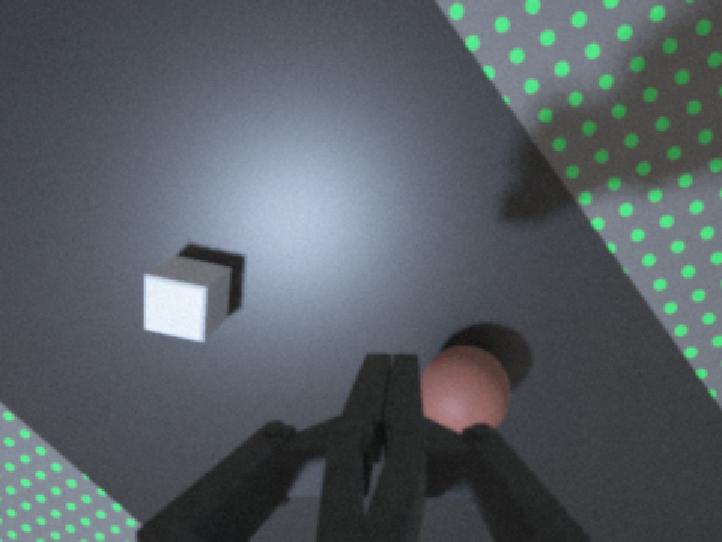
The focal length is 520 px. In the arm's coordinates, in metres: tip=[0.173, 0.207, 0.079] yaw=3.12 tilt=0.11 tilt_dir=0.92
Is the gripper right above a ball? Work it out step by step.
Ball: pixel (465, 389)
Where the gripper would land: (419, 262)
Error right in the image ≈ 0.023 m
Error up in the image ≈ -0.044 m
Image right, in the arm's axes = (cos(yaw), sin(yaw)) = (cos(3.12), sin(3.12)) = (-1.000, 0.022)
Image up, in the arm's axes = (-sin(yaw), cos(yaw)) = (-0.022, -1.000)
Move = error right · image right + error up · image up = 0.023 · (-1.000, 0.022) + (-0.044) · (-0.022, -1.000) = (-0.022, 0.045) m
Target = tip + move = (0.173, 0.207) + (-0.022, 0.045) = (0.151, 0.252) m
Distance to move = √((-0.022)² + 0.045²) = 0.050 m
Lined up (within 0.02 m)? 0.050 ≥ 0.02, so no
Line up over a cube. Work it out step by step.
Cube: pixel (187, 298)
Where the gripper would land: (419, 262)
Error right in the image ≈ -0.102 m
Error up in the image ≈ -0.011 m
Image right, in the arm's axes = (cos(yaw), sin(yaw)) = (cos(3.12), sin(3.12)) = (-1.000, 0.022)
Image up, in the arm's axes = (-sin(yaw), cos(yaw)) = (-0.022, -1.000)
Move = error right · image right + error up · image up = -0.102 · (-1.000, 0.022) + (-0.011) · (-0.022, -1.000) = (0.102, 0.009) m
Target = tip + move = (0.173, 0.207) + (0.102, 0.009) = (0.275, 0.216) m
Distance to move = √(0.102² + 0.009²) = 0.102 m
Lined up before moving (within 0.02 m)? 0.102 ≥ 0.02, so no
